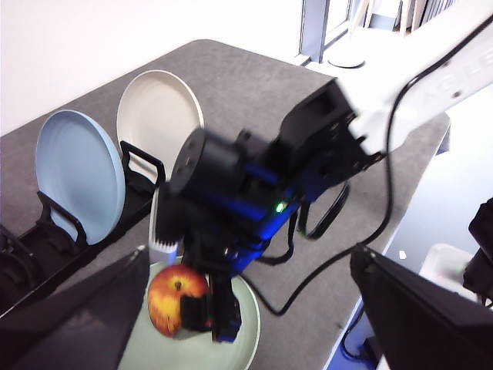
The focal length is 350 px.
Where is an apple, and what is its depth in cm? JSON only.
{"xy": [177, 280], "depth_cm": 31.6}
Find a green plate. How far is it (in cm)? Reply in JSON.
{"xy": [149, 350], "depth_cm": 43.6}
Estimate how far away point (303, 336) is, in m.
0.45
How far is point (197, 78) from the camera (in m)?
0.93
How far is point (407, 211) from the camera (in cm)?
59.8
